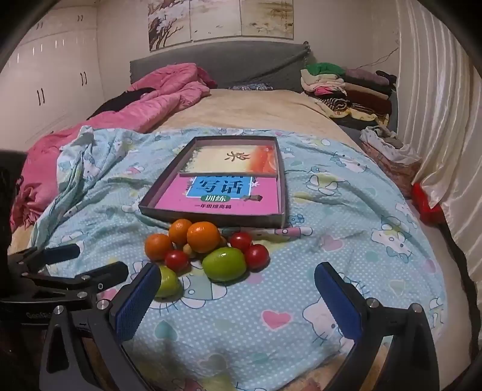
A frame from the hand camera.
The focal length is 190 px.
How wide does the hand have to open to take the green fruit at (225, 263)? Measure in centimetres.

5.0 centimetres.

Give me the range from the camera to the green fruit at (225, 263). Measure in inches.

8.2 inches.

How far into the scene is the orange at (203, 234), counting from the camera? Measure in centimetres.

21.8 centimetres.

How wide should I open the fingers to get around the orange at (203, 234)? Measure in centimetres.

4.0 centimetres.

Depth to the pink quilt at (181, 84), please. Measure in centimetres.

127.1 centimetres.

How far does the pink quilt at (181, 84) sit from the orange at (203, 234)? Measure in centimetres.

160.0 centimetres.

